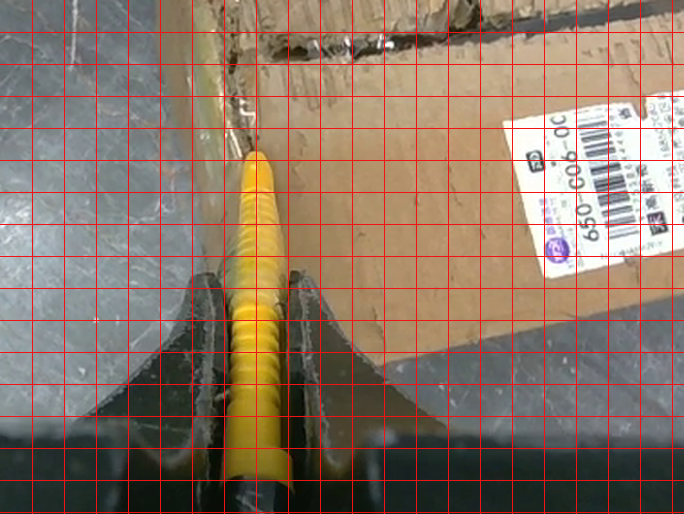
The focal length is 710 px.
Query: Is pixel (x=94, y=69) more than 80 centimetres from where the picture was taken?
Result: Nope.
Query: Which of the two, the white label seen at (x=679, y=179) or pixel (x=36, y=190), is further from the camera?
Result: Pixel (x=36, y=190).
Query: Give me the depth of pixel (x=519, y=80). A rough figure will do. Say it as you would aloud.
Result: Twenty-three centimetres.
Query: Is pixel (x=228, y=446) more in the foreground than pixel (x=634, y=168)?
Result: Yep.
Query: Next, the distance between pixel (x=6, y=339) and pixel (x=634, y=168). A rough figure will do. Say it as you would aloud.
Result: Thirty centimetres.
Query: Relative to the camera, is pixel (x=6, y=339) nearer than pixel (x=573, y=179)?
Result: Nope.
